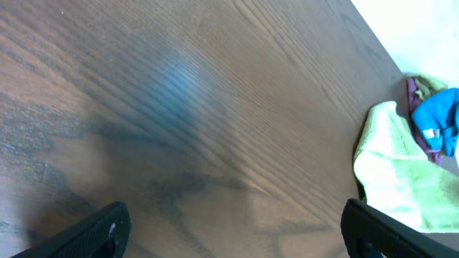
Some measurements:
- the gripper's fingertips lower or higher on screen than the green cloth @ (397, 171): lower
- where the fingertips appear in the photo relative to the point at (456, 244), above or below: above
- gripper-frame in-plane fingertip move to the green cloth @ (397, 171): right: 0.282m; down: 0.164m
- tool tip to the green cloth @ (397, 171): 0.411m
